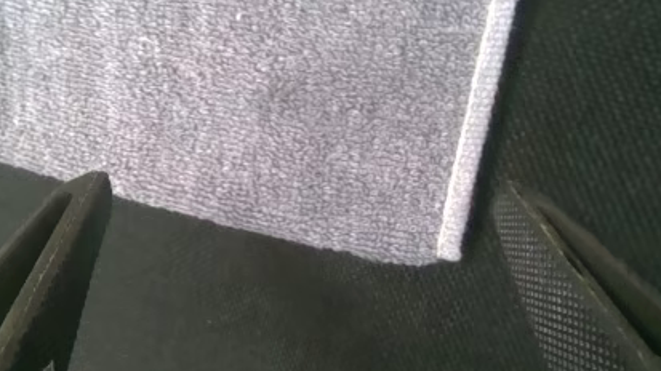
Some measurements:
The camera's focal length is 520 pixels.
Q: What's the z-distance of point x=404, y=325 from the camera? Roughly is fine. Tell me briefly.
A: Estimated at 157 mm.
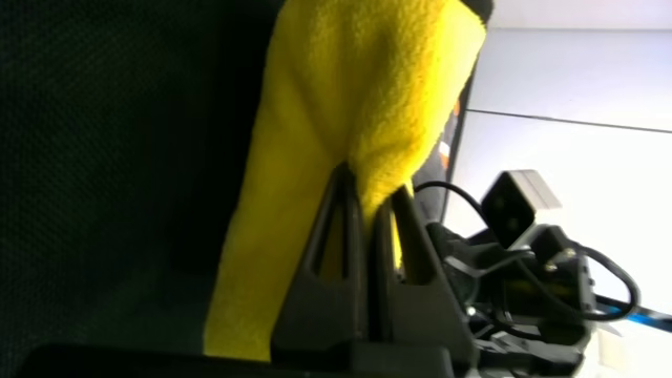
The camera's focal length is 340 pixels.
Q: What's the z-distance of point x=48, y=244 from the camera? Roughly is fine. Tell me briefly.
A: Estimated at 94 mm.
